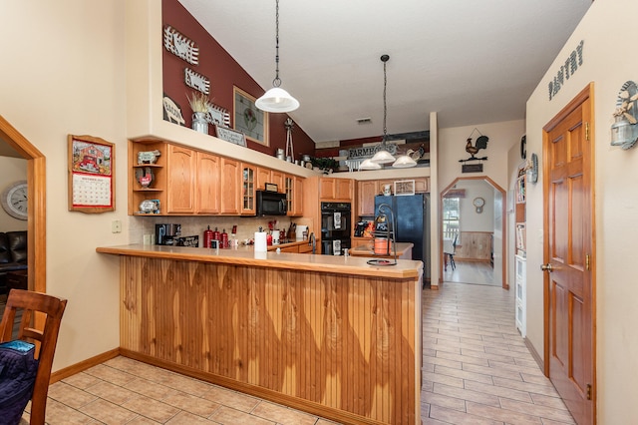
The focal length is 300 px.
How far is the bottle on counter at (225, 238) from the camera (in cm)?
425.4
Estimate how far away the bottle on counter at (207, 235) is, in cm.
402.3
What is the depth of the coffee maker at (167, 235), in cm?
332.2
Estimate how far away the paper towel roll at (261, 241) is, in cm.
260.5
